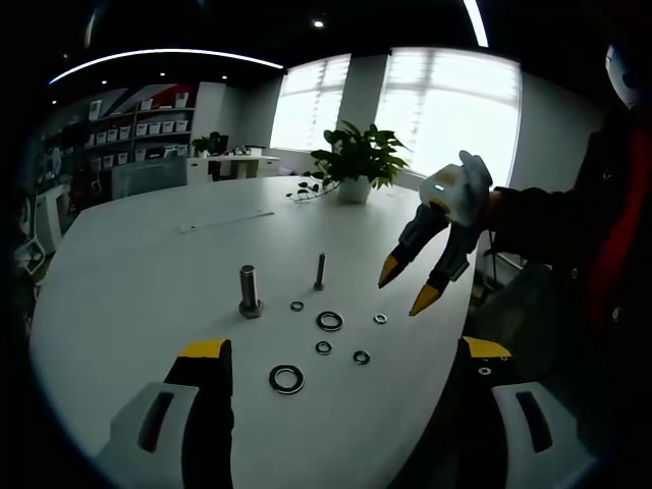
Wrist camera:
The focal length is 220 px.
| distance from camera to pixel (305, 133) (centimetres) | 332.1 |
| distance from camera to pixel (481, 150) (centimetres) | 174.3 |
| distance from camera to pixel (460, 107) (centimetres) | 171.4 |
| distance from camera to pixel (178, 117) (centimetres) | 319.6 |
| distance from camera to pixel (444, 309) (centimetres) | 33.5 |
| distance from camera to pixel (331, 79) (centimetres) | 270.6 |
